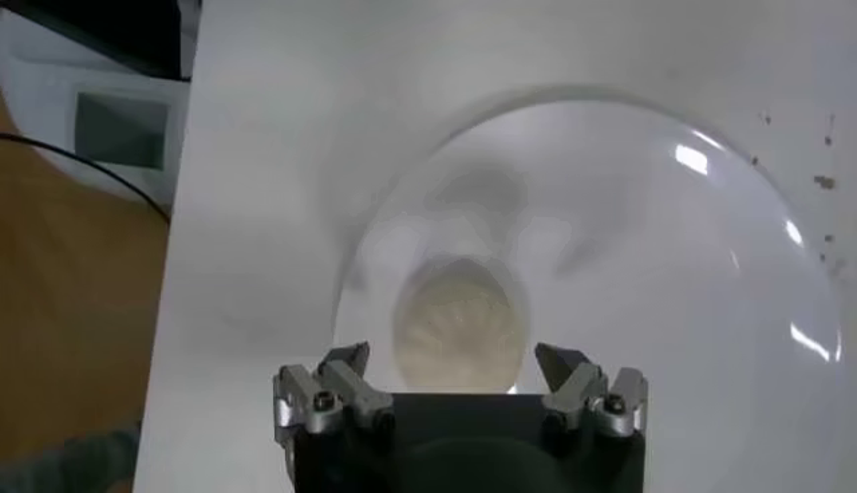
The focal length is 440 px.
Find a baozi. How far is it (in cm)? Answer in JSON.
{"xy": [458, 324], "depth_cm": 27.7}
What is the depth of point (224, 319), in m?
0.29
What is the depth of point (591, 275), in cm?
29.4
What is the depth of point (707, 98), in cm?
30.7
